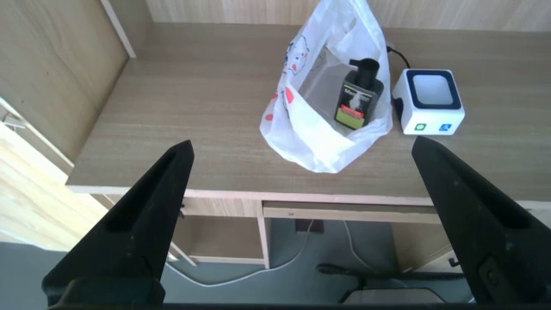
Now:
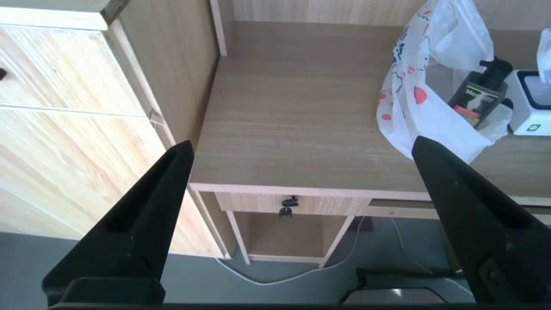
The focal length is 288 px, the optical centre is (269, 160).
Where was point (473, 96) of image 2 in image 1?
[352, 95]
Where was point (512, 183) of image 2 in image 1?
[392, 184]
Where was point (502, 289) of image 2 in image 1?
on the gripper
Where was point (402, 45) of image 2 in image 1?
[291, 44]
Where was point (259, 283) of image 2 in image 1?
[204, 285]
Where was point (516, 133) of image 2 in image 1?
[405, 132]
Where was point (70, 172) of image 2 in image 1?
out of view
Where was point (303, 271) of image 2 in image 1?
[249, 272]
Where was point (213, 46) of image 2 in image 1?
[116, 48]
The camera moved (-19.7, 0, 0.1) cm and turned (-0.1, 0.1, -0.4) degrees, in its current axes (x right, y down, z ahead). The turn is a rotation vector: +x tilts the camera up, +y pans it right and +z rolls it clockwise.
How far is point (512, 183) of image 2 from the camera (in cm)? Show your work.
Match in image 1: (392, 184)
Lens distortion: too large to triangulate
Estimated depth ≈ 45.3 cm
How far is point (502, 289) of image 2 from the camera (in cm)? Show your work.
Match in image 1: it moves with the camera, so can't triangulate
Estimated depth ≈ 7.8 cm
